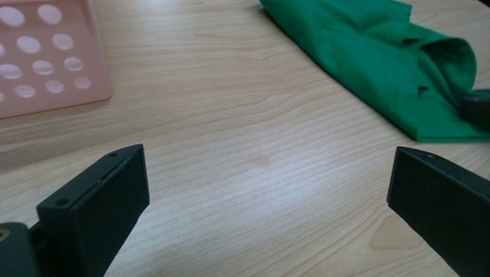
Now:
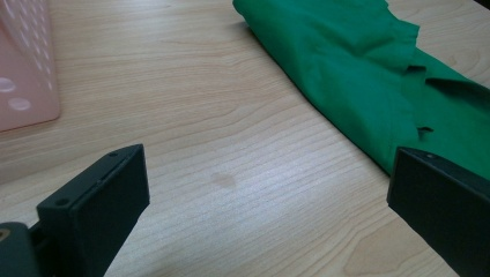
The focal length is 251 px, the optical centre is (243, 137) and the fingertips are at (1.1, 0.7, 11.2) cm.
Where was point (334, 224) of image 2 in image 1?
[361, 204]
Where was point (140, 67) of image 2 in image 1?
[178, 57]
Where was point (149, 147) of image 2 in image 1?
[190, 128]
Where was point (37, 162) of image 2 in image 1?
[94, 136]
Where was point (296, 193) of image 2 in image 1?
[325, 175]
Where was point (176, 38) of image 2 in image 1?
[209, 32]
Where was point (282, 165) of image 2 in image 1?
[312, 149]
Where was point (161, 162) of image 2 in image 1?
[202, 141]
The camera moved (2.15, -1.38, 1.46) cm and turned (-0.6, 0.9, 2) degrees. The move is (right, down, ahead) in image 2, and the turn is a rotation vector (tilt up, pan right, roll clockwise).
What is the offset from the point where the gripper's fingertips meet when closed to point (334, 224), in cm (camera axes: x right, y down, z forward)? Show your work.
In image 1: (361, 204)
Lens distortion: small
With the camera's turn undone = (361, 204) rotated by (0.6, -0.9, -2) degrees = (358, 197)
Parallax in y = 197 − 224 = -27 px
Pixels from centre = 197 − 137 = 60 px
Depth = (focal length × move down − pixels from centre × move ahead) / parallax = (251 × (-1.38) − 60 × 1.46) / (-27) = (-346.38 − 87.6) / (-27) = -433.98 / (-27) = 16.1 cm
Right of the camera = (x − centre x) × depth / focal length = (334 − 243) × 16.1 / 251 = 5.8 cm
Down from the camera = (y − centre y) × depth / focal length = (224 − 137) × 16.1 / 251 = 5.6 cm
Offset = (right, down, depth) − fingertips = (5.8, 5.6, 16.1) − (1.1, 0.7, 11.2) = (4.7, 4.9, 4.9) cm
Between the fingers? no
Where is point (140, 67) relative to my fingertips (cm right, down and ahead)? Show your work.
In image 1: (178, 57)
Lens distortion: small
With the camera's turn undone = (178, 57) rotated by (0.6, -0.9, -2) degrees = (171, 56)
Parallax in x = 171 − 140 = 31 px
Pixels from centre = 171 − 243 = -72 px
Depth = (focal length × move right − pixels from centre × move ahead) / parallax = (251 × 2.15 − (-72) × 1.46) / 31 = (539.65 − (-105.12)) / 31 = 644.77 / 31 = 20.8 cm
Right of the camera = (x − centre x) × depth / focal length = (140 − 243) × 20.8 / 251 = -8.5 cm
Down from the camera = (y − centre y) × depth / focal length = (67 − 137) × 20.8 / 251 = -5.8 cm
Offset = (right, down, depth) − fingertips = (-8.5, -5.8, 20.8) − (1.1, 0.7, 11.2) = (-9.6, -6.5, 9.6) cm
Between the fingers? no
